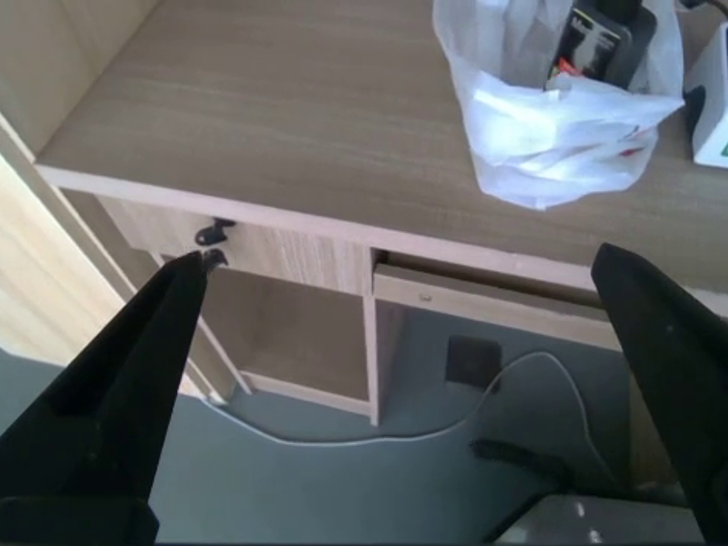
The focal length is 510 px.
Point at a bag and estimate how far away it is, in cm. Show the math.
Position in the image: (560, 136)
Edge pixels: (460, 104), (680, 104)
Apparent size = 680 − 460 = 220 px
Actual size ≈ 16.6 cm
Distance = focal length × actual size ÷ apparent size = 510 × 16.6 ÷ 220 = 38.5 cm
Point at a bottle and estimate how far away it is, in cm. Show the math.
Position in the image: (608, 30)
Edge pixels: (563, 33), (647, 47)
Apparent size = √((647 − 563)² + (47 − 33)²) = 85 px
Actual size ≈ 6.7 cm
Distance = focal length × actual size ÷ apparent size = 510 × 6.7 ÷ 85 = 40.2 cm
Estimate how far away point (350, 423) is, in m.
1.081
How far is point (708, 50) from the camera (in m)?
0.442
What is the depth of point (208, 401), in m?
1.114
